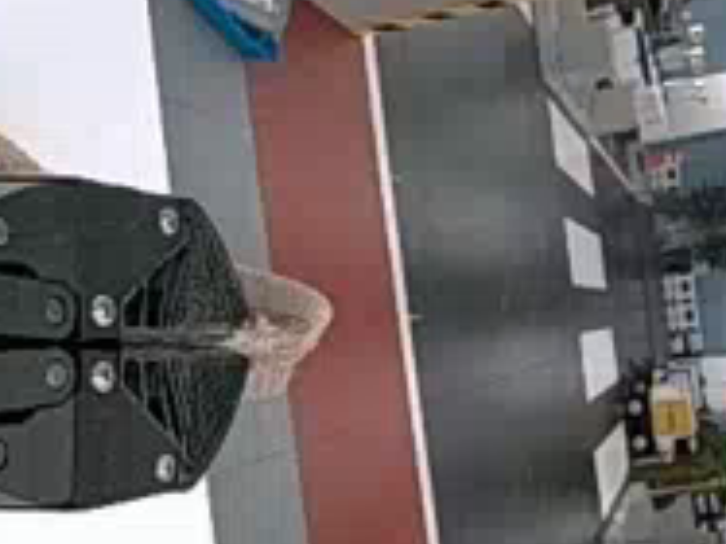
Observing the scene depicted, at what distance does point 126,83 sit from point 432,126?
10.957 feet

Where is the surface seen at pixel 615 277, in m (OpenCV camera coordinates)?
(2.719, 0.052, 8.803)

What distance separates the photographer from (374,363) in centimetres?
282.6

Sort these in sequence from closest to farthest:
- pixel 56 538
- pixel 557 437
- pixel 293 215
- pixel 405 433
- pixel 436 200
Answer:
1. pixel 56 538
2. pixel 293 215
3. pixel 405 433
4. pixel 436 200
5. pixel 557 437

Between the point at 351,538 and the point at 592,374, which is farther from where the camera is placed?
the point at 592,374

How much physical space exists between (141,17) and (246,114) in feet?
5.932

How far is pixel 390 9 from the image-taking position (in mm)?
2800

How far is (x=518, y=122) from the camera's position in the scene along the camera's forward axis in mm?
5484

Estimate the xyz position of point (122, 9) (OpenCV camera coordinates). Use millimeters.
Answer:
(-132, -148, 527)

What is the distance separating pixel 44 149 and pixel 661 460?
8507 millimetres

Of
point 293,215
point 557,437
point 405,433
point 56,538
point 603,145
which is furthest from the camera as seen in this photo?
point 603,145

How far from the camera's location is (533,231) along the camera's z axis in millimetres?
5433

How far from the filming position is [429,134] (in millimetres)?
3735

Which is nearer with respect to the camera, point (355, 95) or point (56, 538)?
point (56, 538)

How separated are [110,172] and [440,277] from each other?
10.306 ft

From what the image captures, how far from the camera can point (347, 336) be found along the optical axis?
267.0 cm

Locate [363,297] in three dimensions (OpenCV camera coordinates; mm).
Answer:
(12, 85, 2822)

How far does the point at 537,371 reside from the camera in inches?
195.27

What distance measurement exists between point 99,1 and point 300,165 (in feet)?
6.751

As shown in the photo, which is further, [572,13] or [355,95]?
[572,13]

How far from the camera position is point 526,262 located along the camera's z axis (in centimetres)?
507.5

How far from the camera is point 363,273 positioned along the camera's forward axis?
2.853m

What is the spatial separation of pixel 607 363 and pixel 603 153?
287.8cm
